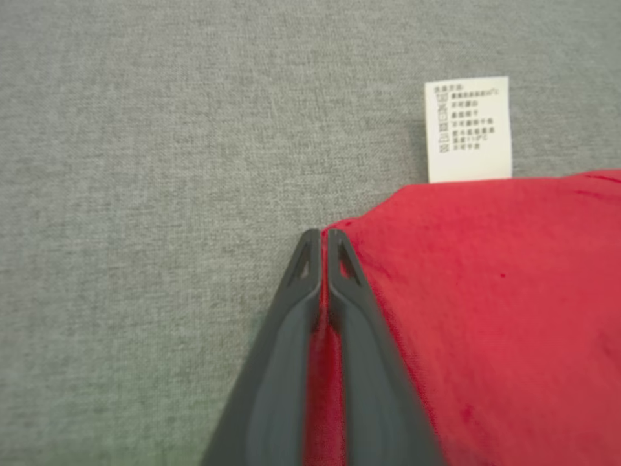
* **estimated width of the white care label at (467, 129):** 2.7 centimetres
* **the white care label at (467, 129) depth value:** 10.2 centimetres
